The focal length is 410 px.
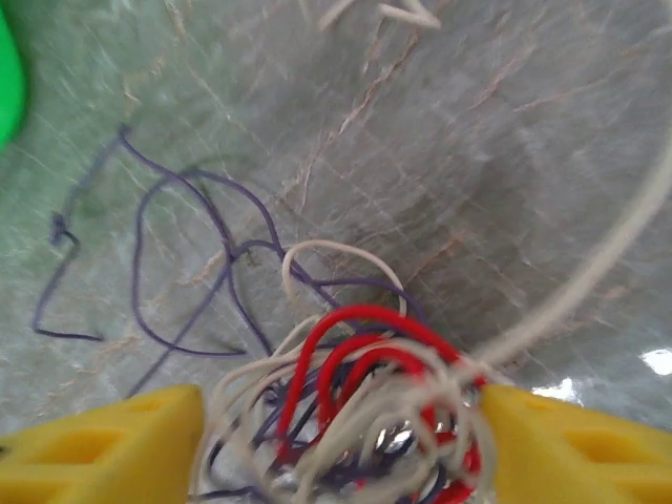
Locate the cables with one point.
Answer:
(357,411)

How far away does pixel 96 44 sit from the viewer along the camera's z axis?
5.83 inches

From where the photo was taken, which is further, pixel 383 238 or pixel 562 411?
pixel 383 238

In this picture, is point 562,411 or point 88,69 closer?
point 562,411

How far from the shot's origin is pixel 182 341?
0.518 ft

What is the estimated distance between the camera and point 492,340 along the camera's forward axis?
122 mm

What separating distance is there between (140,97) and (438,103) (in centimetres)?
10.5

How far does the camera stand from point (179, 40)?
0.452ft

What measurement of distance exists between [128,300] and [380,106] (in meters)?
0.12

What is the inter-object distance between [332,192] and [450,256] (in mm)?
41

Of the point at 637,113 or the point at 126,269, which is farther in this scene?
the point at 126,269

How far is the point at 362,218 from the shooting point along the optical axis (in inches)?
5.05

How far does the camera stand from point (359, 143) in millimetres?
125

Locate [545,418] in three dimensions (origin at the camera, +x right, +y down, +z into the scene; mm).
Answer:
(37, 31, 74)

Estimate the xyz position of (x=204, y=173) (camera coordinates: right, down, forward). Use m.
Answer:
(-0.047, -0.026, 0.143)

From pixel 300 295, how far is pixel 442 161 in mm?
63

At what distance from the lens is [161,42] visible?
0.14m

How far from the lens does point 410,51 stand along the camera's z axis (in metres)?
0.12
